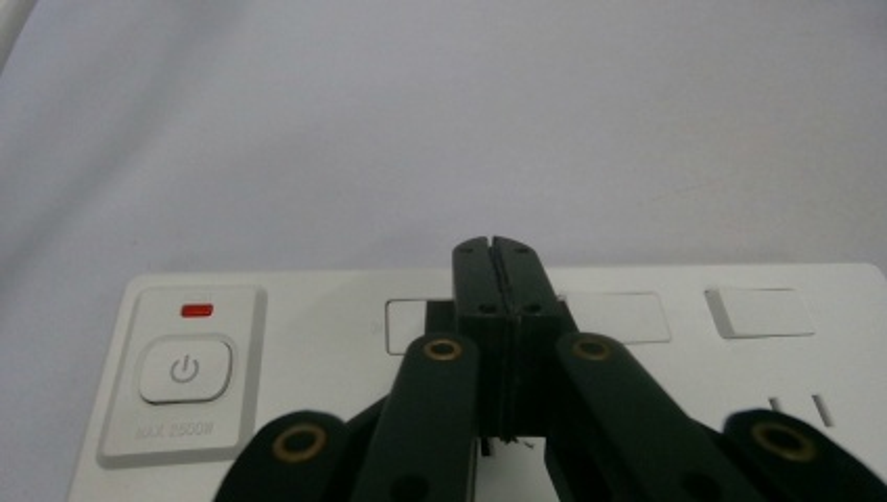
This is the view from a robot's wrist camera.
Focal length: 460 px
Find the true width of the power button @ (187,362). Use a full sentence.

The span of the power button @ (187,362) from edge to edge is 0.018 meters.

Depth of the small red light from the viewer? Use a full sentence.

From the viewpoint of this photo, the small red light is 0.104 meters away.

